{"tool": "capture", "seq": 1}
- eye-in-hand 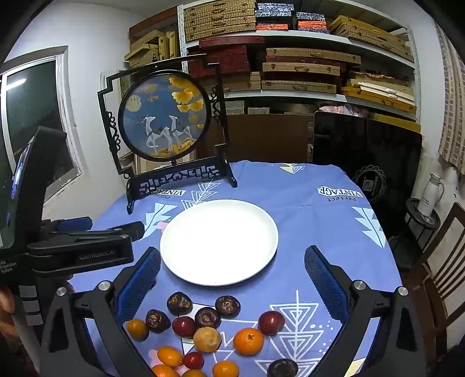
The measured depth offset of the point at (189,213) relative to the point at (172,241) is 0.066 m.
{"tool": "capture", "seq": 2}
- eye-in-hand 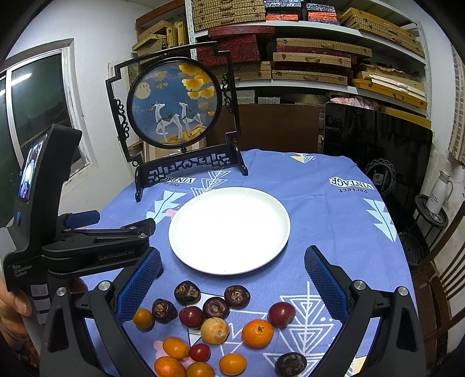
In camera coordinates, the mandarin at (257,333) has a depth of 0.183 m.
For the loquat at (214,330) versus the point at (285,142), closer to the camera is the loquat at (214,330).
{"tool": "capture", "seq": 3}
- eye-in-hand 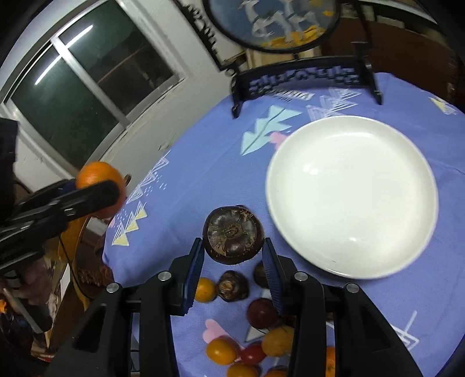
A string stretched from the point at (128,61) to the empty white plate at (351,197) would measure 1.437 m.
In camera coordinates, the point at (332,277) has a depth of 0.173 m.
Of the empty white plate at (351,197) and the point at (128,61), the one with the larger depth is the point at (128,61).
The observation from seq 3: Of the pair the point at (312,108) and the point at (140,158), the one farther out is the point at (140,158).
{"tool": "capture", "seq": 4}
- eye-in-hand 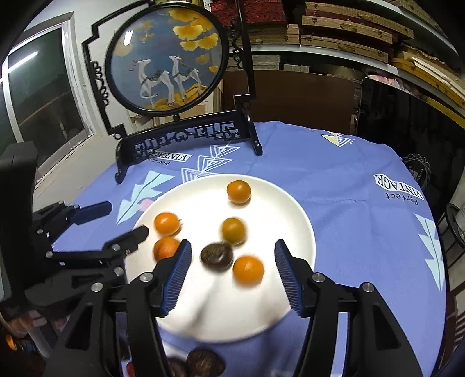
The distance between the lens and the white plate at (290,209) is 0.248 m.
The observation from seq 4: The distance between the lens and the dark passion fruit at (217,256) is 0.205 m.
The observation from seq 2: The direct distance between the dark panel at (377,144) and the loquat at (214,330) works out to 1.314 m.
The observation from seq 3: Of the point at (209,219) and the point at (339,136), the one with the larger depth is the point at (339,136).
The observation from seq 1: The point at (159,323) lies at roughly 0.219 m from the camera.
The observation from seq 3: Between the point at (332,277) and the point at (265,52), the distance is 0.466 m.
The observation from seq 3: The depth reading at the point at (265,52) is 0.318 m.
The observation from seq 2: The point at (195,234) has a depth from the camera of 0.383 m.
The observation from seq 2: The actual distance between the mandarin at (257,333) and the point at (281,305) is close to 0.054 m.
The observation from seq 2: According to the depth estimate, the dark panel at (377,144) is 0.871 m from the camera.
